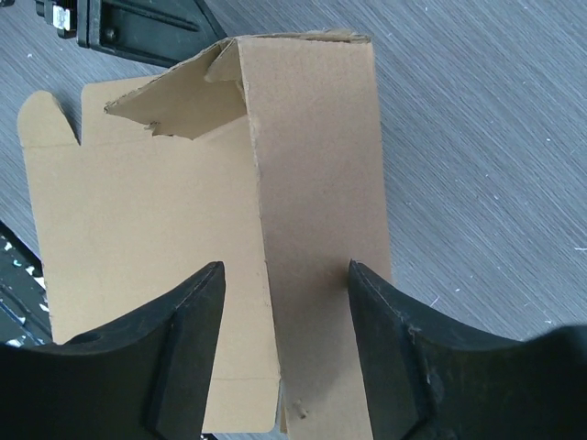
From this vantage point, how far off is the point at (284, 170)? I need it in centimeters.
Its depth is about 13.7 cm.
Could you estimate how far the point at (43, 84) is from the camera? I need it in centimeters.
Its depth is about 35.3 cm.
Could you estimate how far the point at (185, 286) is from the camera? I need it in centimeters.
That's 11.3 cm.
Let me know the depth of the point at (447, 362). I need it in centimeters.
About 5.6 cm.
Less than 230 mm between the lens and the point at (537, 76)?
no
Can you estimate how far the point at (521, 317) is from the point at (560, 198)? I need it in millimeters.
Estimated: 113 mm.
